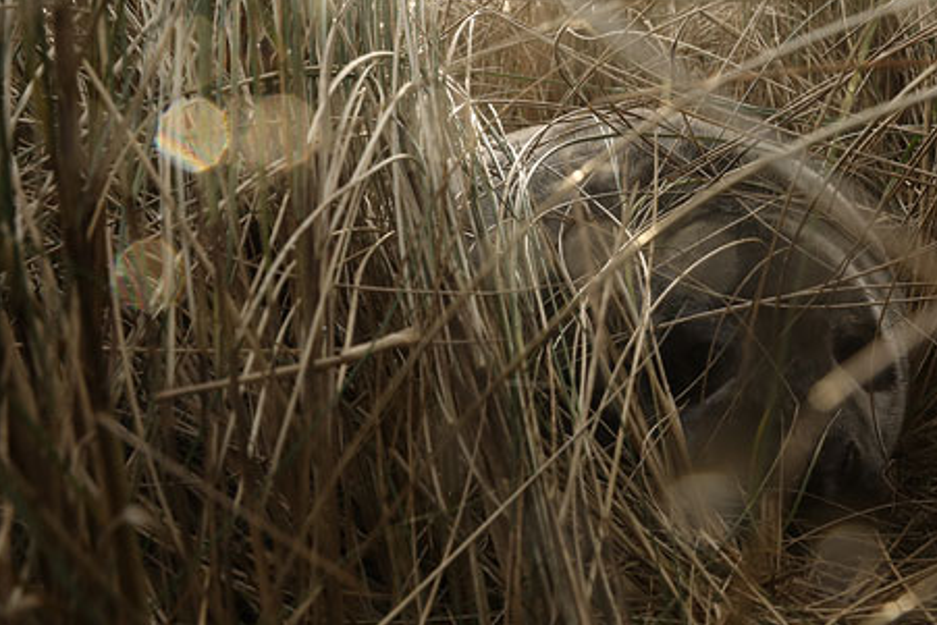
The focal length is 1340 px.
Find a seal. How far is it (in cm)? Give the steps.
Pixel: (721, 283)
Opposite edges: (564, 117), (888, 462)
Span in pixels = √((888 - 564)² + (462 - 117)²) = 473 px
True span ≈ 40.0 cm
Depth = focal length · true span / span in pixels = 1340 · 40.0 / 473 = 113.3 cm
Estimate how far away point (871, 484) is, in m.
1.120
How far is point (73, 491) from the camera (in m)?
0.714
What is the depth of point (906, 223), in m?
1.197
